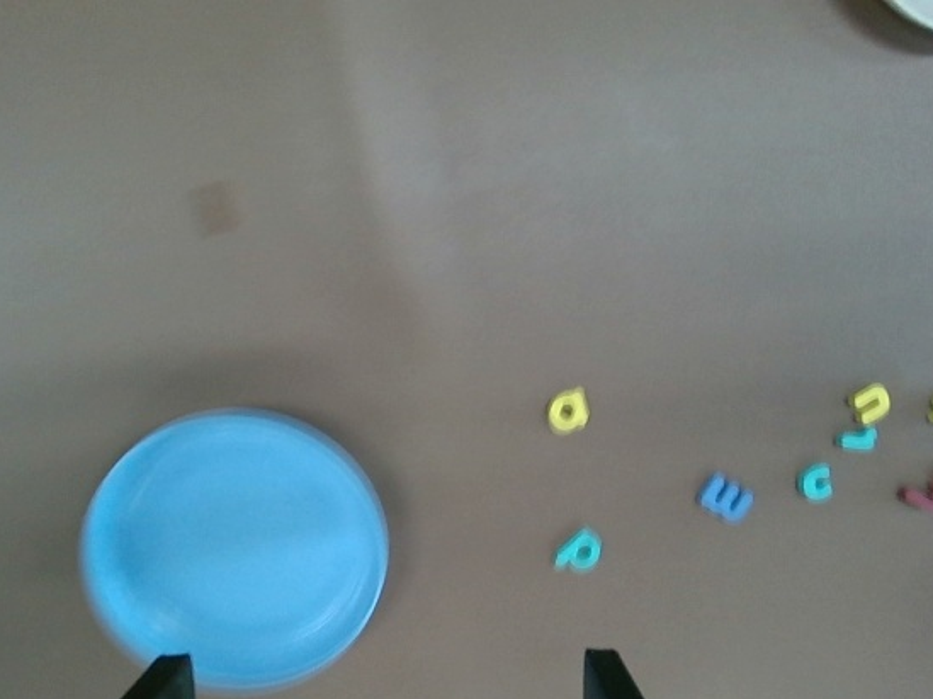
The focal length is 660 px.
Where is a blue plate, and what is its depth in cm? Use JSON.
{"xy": [233, 539], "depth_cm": 45.7}
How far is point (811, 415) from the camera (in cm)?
47.7
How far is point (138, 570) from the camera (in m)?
0.452
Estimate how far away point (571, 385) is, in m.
0.456
